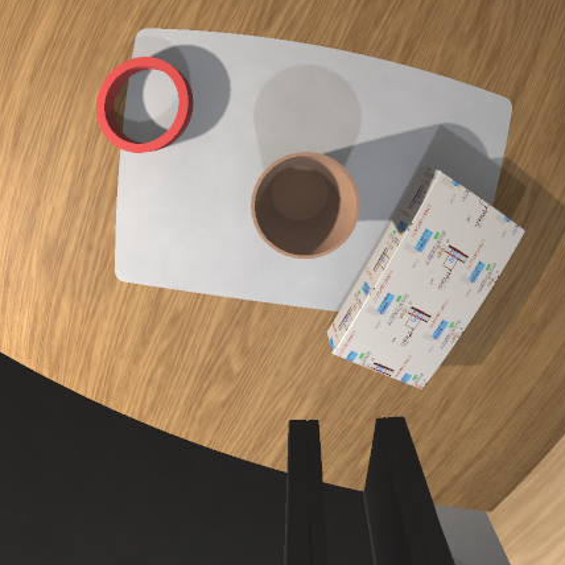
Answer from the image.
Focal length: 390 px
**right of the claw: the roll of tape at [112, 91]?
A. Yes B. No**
B

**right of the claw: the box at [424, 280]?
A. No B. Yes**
B

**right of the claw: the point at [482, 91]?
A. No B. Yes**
B

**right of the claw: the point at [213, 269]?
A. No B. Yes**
A

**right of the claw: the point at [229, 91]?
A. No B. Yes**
A

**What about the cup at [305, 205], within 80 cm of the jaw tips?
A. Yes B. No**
A

